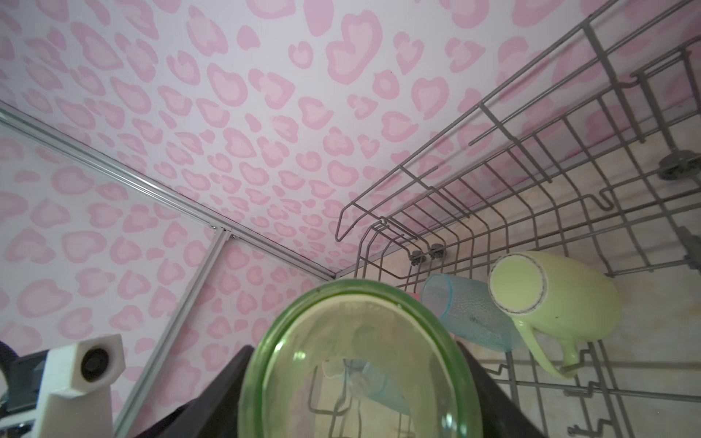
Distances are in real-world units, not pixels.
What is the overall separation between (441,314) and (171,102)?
0.602 metres

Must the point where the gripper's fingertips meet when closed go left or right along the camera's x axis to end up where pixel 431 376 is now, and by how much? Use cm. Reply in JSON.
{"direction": "right", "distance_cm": 2.4}

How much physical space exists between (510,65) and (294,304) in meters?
0.423

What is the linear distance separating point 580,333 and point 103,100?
85.8 centimetres

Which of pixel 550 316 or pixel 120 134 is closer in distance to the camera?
pixel 550 316

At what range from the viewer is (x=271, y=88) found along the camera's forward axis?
17.10 inches

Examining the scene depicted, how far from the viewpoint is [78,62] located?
0.456 metres

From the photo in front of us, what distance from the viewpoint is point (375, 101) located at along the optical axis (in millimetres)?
417

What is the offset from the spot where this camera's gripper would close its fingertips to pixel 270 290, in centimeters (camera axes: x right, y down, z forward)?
(-25.0, 15.9, 69.1)

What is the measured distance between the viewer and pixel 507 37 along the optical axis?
1.049 ft

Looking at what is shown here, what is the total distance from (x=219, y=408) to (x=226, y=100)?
51.6cm

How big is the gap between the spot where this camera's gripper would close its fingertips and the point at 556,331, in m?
0.260

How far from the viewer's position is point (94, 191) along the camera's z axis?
60.9 centimetres

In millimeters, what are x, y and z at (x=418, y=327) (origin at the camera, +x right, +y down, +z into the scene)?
(21, 31, 76)

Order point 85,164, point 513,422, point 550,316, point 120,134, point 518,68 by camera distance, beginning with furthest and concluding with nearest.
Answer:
point 85,164
point 120,134
point 518,68
point 550,316
point 513,422

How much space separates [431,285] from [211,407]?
0.297 meters

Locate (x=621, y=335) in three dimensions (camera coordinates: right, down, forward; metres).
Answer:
(0.306, 0.120, 0.273)

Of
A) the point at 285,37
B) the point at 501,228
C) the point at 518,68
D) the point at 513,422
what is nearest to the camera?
the point at 513,422

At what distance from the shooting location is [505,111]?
38.7cm

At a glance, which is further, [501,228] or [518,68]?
[501,228]

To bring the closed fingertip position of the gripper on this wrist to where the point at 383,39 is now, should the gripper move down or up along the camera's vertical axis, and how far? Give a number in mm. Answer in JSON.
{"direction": "up", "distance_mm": 293}

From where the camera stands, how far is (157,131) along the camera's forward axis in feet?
1.804

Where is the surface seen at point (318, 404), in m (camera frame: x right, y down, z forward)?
(-0.009, 0.049, 0.070)

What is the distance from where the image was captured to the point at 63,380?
0.491ft

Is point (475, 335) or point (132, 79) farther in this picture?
point (132, 79)

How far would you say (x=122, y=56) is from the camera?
1.429ft

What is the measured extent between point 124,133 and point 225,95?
309 millimetres
